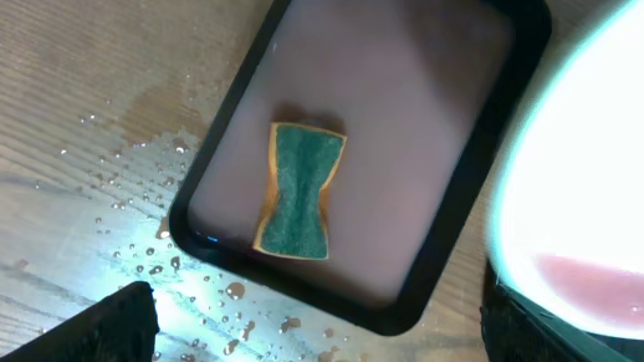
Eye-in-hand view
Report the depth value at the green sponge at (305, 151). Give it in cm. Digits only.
27.8

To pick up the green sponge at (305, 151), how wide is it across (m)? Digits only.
0.044

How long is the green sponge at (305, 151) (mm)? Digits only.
91

